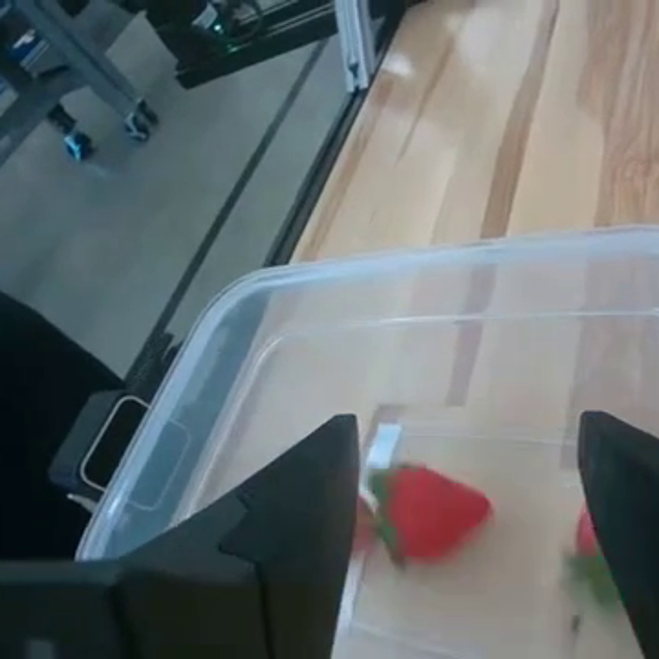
[INFO] fingertip distance (the small red green-leafed strawberry at pixel [434, 511]): 11 centimetres
